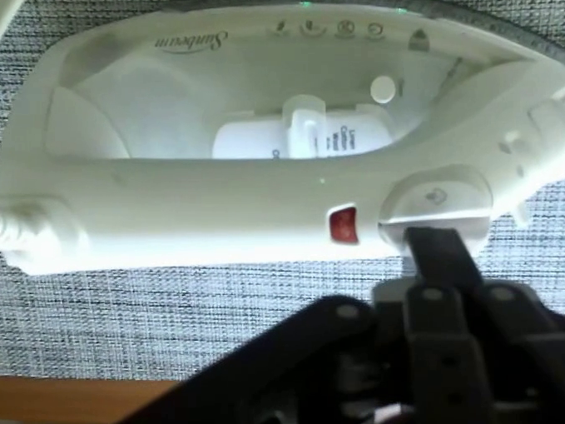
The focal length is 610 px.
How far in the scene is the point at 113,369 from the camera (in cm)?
37.5

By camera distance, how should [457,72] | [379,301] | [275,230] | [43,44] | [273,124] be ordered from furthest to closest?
[43,44] → [273,124] → [457,72] → [275,230] → [379,301]

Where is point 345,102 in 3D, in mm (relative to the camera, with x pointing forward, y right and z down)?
(238, 25, -43)

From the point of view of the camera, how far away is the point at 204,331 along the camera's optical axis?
1.168ft

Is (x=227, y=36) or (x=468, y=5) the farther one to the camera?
(x=468, y=5)

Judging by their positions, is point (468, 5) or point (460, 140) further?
point (468, 5)

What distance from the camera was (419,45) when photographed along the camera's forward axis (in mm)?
227

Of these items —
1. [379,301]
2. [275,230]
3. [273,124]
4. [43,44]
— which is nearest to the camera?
[379,301]

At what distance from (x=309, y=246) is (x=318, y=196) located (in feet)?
0.05

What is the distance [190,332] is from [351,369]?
0.818 ft

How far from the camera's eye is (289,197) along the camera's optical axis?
7.09 inches

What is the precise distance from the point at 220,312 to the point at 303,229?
0.18m

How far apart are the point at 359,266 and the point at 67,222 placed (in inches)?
6.89

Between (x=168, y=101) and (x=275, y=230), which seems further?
(x=168, y=101)

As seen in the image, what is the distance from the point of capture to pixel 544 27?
25.8 cm

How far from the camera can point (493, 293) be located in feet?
0.41

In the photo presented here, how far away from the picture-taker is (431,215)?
171 millimetres

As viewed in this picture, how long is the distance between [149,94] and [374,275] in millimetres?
153

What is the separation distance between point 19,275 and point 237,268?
127 mm

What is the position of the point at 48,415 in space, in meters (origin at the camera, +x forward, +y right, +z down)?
(0.399, -0.145, 0.127)

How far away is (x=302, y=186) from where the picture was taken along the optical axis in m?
0.18

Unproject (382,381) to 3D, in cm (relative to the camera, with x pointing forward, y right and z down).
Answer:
(12.5, 2.1, 3.5)

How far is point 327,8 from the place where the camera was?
23.5 centimetres
